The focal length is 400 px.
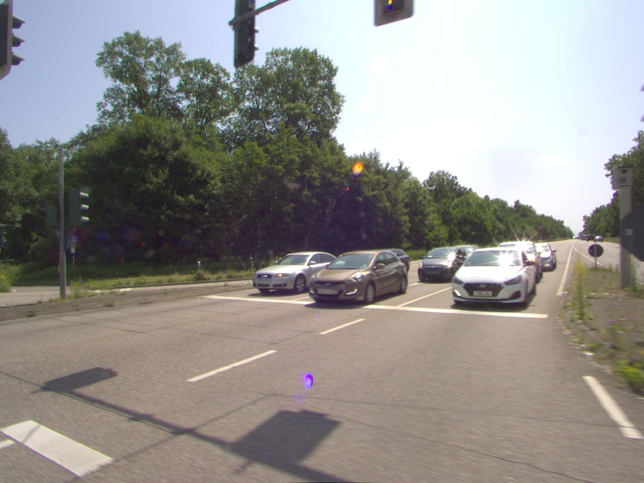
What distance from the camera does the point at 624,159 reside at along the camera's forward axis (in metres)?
56.3

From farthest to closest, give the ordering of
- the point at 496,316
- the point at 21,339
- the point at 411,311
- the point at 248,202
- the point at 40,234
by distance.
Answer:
1. the point at 40,234
2. the point at 248,202
3. the point at 411,311
4. the point at 496,316
5. the point at 21,339

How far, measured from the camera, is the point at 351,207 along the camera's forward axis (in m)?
33.3

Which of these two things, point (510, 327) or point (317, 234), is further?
point (317, 234)

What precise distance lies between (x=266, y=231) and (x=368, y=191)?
31.4 ft

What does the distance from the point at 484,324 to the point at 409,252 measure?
3999 centimetres

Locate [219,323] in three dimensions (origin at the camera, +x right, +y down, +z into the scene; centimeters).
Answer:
(-222, 172, 862)

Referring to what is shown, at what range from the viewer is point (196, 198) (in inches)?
1162

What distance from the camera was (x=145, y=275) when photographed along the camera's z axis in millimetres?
25748

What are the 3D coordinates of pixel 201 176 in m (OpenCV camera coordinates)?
(-8.99, -4.70, 29.90)

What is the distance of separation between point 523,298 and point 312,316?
5029 millimetres

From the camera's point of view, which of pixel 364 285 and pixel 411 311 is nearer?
pixel 411 311

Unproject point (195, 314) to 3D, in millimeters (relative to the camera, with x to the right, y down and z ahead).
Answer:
(-3140, 1759, 9903)

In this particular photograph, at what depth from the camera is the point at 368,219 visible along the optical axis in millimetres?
34050

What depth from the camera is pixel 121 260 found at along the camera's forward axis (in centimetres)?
2810

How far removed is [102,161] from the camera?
27.7m

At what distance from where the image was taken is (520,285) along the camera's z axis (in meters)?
9.25

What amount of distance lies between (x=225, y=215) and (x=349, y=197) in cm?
1034

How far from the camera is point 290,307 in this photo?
10723mm

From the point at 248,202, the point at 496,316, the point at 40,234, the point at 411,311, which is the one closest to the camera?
the point at 496,316

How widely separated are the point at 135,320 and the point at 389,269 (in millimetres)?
7115

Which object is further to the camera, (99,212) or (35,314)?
(99,212)

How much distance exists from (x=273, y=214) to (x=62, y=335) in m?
24.4
